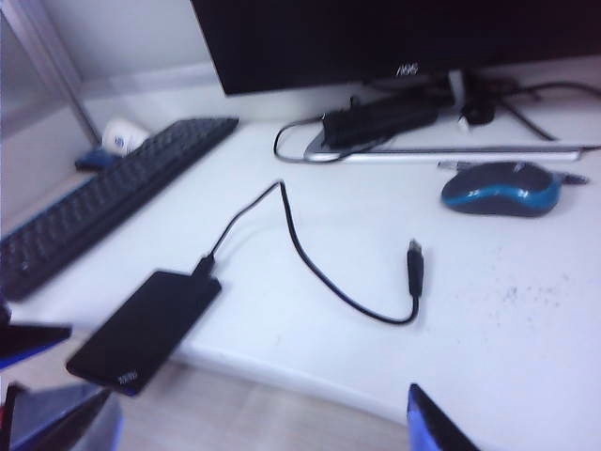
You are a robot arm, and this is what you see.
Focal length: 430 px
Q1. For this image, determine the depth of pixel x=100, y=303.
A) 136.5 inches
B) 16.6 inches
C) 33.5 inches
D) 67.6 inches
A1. B

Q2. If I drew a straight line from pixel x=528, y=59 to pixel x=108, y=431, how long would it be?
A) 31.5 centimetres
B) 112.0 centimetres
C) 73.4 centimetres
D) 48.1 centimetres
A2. D

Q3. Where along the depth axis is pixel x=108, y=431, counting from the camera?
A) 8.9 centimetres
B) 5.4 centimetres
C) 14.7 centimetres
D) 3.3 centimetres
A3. A

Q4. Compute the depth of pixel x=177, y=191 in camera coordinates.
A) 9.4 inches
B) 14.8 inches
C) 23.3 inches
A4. C

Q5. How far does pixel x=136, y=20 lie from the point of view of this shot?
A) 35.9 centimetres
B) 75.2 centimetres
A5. B

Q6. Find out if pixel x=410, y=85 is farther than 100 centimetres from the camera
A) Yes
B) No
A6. B

